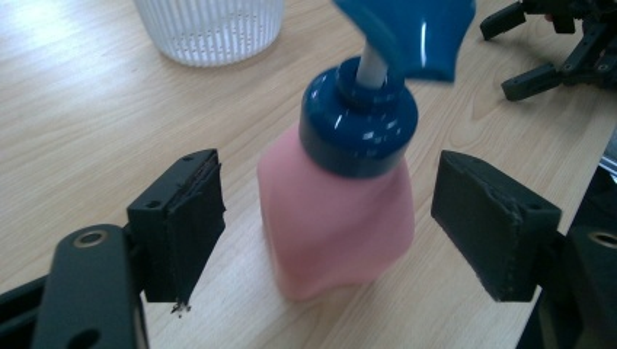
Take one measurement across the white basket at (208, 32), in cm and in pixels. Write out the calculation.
True size ≈ 11.2 cm
Edge pixels: (149, 33), (277, 33)
Size in the image = 277 − 149 = 128 px
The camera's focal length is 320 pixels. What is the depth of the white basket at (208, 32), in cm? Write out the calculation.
Depth = focal length × true size ÷ size in the image = 320 × 11.2 ÷ 128 = 28.0 cm
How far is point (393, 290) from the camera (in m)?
0.196
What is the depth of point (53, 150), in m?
0.231
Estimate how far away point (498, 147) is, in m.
0.267
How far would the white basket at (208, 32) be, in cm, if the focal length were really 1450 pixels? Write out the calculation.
Depth = focal length × true size ÷ size in the image = 1450 × 11.2 ÷ 128 = 126.9 cm
